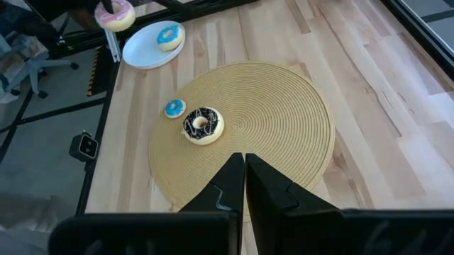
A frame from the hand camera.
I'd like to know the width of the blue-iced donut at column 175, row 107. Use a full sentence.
Side to side, the width of the blue-iced donut at column 175, row 107 is about 1.9 inches.
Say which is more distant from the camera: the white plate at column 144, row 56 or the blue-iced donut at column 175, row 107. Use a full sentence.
When the white plate at column 144, row 56 and the blue-iced donut at column 175, row 107 are compared by camera distance, the farther is the white plate.
